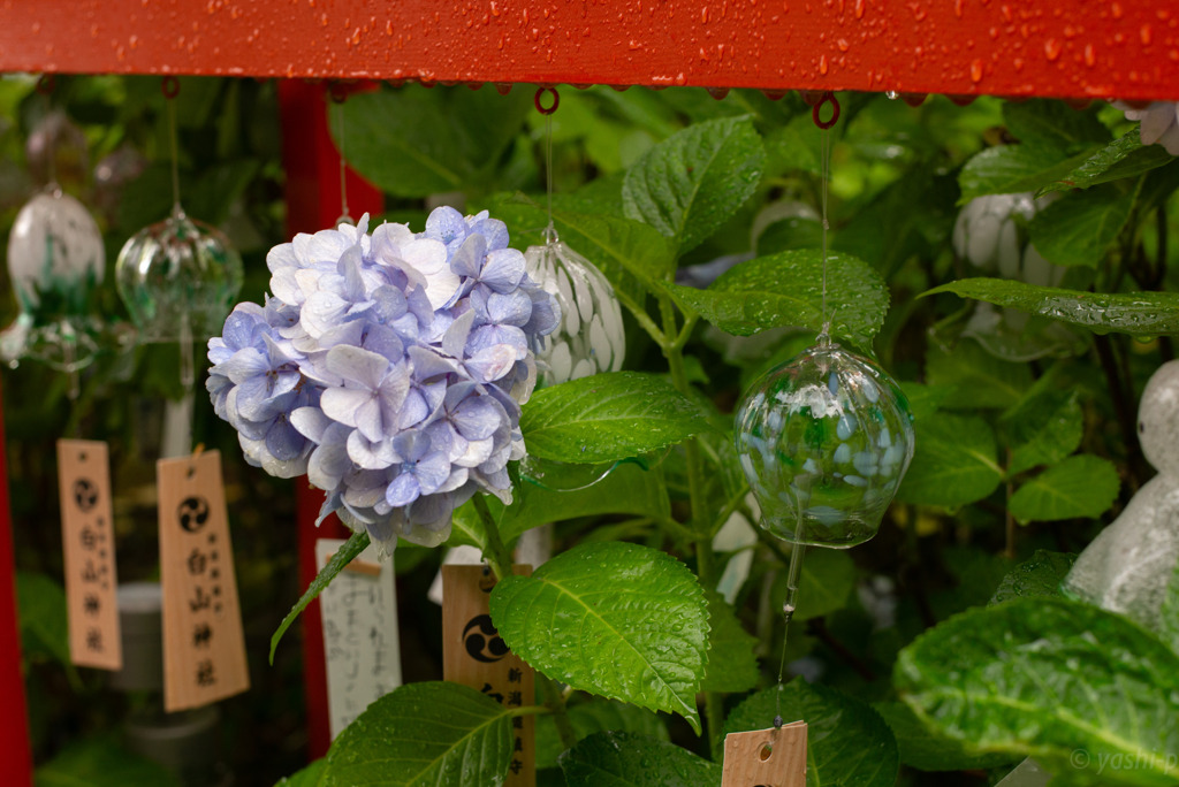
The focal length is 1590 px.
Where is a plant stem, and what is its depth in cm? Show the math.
Pixel: (694, 490)
Opposite edges: (667, 296), (716, 745)
Size in pixels = sqrt((716 - 667)^2 + (745 - 296)^2) = 452 px
Real size: about 22.0 cm
Depth = focal length * real size / size in pixels = 1590 * 22.0 / 452 = 77.4 cm
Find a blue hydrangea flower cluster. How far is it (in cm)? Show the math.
Pixel: (387, 367)
Opposite edges: (248, 459), (526, 276)
Size in pixels = sqrt((526 - 248)^2 + (459 - 276)^2) = 333 px
Real size: about 12.6 cm
Depth = focal length * real size / size in pixels = 1590 * 12.6 / 333 = 60.2 cm
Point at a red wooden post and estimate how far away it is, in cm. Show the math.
Pixel: (311, 216)
Opposite edges: (316, 85), (316, 754)
Size in pixels = 754 - 85 = 669 px
Real size: about 45.2 cm
Depth = focal length * real size / size in pixels = 1590 * 45.2 / 669 = 107.4 cm
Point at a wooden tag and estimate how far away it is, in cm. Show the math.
Pixel: (198, 586)
Opposite edges: (189, 456), (205, 703)
Size in pixels = sqrt((205 - 189)^2 + (703 - 456)^2) = 248 px
Real size: about 15.3 cm
Depth = focal length * real size / size in pixels = 1590 * 15.3 / 248 = 98.1 cm
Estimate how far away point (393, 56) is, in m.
0.699
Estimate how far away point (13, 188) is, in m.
1.322
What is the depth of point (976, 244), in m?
0.840
